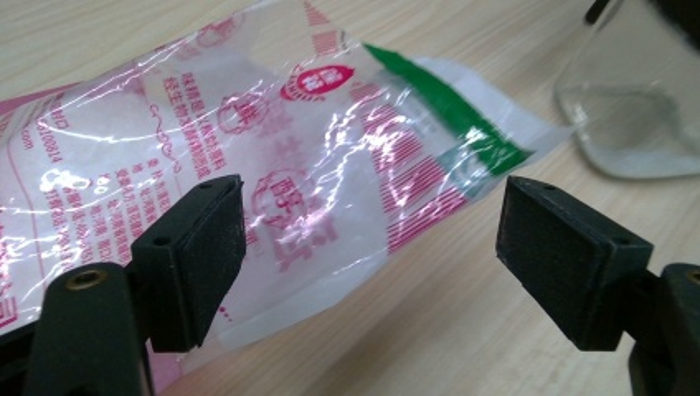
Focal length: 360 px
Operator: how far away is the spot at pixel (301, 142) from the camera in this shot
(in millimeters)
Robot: 119 mm
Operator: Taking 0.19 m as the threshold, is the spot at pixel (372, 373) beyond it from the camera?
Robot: No
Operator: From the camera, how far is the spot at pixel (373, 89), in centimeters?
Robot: 12.7 cm
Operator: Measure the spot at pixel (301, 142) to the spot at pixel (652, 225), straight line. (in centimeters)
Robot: 16.6 cm
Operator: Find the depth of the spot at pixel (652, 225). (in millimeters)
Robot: 164 mm
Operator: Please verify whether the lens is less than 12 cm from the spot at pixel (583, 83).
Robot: No
